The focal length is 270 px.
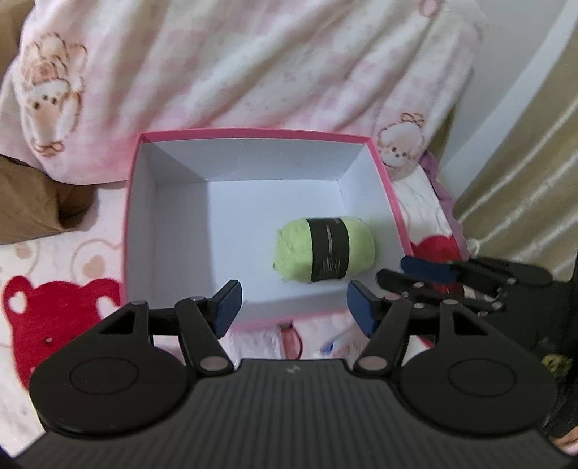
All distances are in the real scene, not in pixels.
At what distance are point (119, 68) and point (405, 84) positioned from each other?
345 mm

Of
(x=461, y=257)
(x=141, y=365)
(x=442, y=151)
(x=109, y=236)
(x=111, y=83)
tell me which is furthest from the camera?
(x=442, y=151)

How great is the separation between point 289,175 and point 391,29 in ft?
0.802

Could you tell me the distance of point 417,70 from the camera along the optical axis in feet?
0.968

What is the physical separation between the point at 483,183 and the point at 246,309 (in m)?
0.666

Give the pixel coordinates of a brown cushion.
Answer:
(29, 202)

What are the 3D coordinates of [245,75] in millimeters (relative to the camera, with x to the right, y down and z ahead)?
(-50, -158, 255)

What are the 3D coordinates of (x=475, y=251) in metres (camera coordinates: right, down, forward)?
(0.563, 0.091, 0.687)

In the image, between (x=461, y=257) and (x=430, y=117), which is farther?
(x=461, y=257)

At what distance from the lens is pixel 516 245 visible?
0.543 m

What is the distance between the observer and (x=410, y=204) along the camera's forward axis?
17.13 inches

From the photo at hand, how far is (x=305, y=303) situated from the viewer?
330 mm

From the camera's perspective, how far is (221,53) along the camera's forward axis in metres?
0.231

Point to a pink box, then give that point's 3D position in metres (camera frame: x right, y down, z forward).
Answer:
(253, 132), at (-0.042, -0.099, 0.284)

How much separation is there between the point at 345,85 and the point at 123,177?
0.993 ft

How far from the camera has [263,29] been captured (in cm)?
22.3

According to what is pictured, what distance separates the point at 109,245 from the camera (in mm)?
290

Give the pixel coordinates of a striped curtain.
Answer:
[524, 180]

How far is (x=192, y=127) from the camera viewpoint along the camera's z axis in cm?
27.9

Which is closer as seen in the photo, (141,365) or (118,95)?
(141,365)
